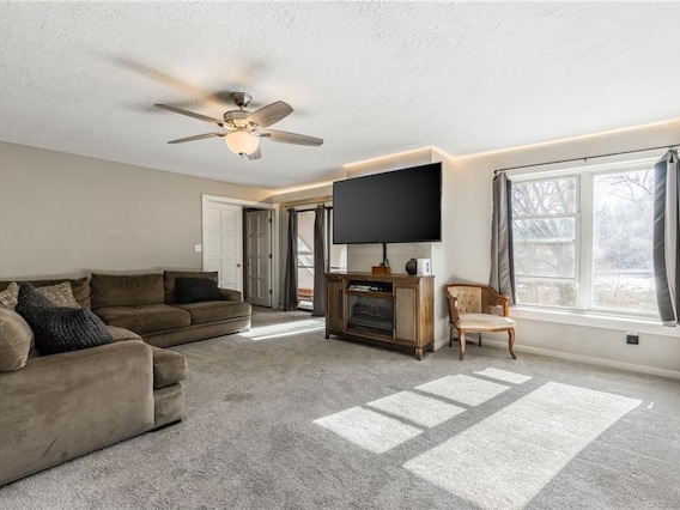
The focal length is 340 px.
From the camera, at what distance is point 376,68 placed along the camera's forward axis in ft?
7.59

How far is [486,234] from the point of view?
4.39 metres

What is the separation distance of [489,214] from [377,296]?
68.5 inches

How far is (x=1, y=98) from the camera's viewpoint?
259 cm

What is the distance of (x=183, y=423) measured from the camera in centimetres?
229

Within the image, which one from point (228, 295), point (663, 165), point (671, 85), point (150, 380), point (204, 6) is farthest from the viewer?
point (228, 295)

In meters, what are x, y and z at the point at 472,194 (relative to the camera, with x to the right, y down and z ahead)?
(1.70, -0.78, 4.50)

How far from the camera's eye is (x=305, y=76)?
2.38m

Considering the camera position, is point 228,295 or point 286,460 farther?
point 228,295

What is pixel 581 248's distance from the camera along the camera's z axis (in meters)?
3.88

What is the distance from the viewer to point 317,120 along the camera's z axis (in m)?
3.20

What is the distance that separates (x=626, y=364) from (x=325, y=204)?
4559 mm

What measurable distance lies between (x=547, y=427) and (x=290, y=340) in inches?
116

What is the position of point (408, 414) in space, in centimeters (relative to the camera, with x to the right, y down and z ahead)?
(49, 116, 249)

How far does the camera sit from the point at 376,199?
437cm

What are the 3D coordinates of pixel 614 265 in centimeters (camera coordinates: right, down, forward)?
(287, 11, 373)

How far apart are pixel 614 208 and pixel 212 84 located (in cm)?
410

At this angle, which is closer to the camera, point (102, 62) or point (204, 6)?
point (204, 6)

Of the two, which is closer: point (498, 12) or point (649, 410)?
point (498, 12)

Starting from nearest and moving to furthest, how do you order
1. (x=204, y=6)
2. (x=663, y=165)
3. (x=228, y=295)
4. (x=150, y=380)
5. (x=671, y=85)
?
(x=204, y=6), (x=150, y=380), (x=671, y=85), (x=663, y=165), (x=228, y=295)

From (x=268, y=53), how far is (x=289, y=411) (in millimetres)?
2434

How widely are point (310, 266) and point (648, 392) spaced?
503 centimetres

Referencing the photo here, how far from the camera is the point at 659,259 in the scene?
3.34 meters
